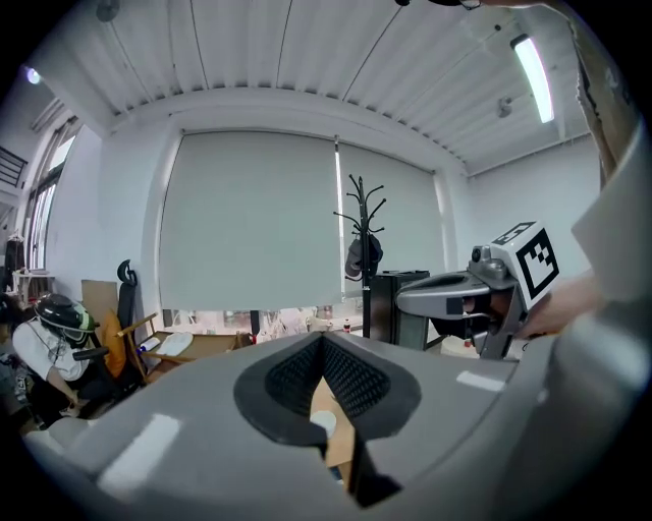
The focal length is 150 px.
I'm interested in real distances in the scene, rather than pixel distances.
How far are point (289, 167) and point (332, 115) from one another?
78.2 cm

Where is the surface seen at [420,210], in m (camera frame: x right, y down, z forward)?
(1.393, -0.684, 1.960)

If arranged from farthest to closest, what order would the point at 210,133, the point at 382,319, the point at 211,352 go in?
the point at 210,133 → the point at 382,319 → the point at 211,352

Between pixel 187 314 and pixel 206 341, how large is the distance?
107.3cm

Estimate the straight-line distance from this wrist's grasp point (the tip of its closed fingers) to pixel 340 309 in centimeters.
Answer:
158.4

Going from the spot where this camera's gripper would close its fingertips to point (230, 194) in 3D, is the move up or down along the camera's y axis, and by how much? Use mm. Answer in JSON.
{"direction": "up", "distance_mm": 642}

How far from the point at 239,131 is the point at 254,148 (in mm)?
308

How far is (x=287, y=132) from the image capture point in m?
1.429

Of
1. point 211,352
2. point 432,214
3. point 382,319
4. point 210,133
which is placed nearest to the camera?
point 211,352

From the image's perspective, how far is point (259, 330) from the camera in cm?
128.4

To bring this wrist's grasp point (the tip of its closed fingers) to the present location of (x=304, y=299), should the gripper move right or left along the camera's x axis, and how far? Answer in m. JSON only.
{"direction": "left", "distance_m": 0.192}

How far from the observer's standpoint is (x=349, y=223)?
5.249 ft

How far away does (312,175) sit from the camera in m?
1.505

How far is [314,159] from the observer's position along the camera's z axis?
1.522m

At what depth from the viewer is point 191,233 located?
1139mm

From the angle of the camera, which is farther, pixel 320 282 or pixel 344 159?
pixel 344 159

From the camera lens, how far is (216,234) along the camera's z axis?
3.980ft

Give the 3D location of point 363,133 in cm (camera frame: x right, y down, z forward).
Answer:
(48.4, -151.8, 155.7)

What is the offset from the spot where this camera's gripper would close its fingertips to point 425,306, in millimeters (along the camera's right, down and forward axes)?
(107, 3, 42)

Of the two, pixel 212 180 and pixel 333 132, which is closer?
pixel 212 180

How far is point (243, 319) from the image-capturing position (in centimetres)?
160.5

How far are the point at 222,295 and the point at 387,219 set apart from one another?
192.5 cm

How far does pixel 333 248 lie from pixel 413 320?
0.952m

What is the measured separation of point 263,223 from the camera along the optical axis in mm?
1343

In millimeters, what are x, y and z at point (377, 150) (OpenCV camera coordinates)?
(720, -1441, 1756)

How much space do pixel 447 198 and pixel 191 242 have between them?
339.4cm

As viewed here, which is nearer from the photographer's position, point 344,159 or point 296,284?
point 296,284
